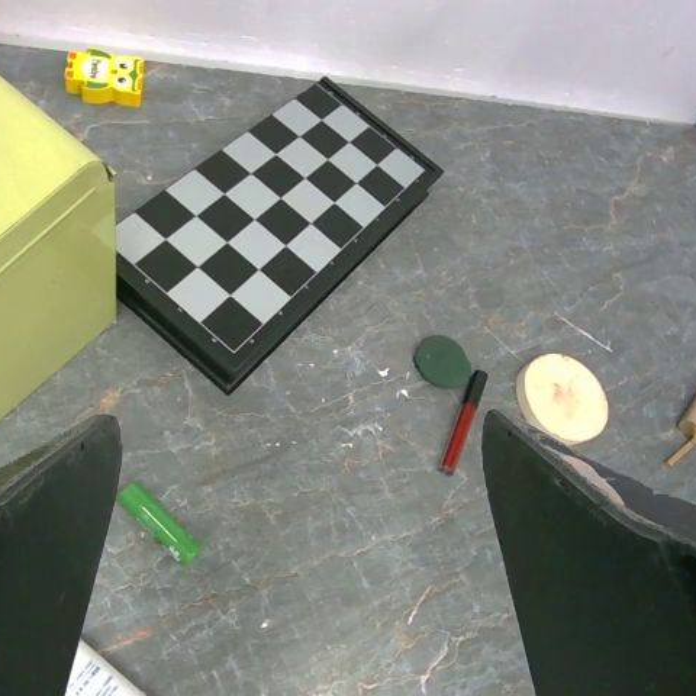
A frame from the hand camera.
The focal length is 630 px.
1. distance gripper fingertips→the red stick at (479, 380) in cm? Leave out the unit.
44.2
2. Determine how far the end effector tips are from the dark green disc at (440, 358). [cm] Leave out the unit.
43.5
